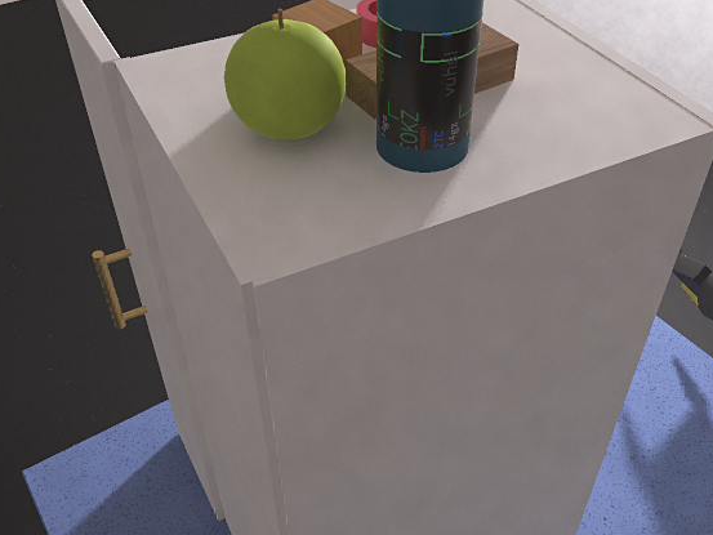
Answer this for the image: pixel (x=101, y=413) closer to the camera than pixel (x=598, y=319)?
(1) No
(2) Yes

1

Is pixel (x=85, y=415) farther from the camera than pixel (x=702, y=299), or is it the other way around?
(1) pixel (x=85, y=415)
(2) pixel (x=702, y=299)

1

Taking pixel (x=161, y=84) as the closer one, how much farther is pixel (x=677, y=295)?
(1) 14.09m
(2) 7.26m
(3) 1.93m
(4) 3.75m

3

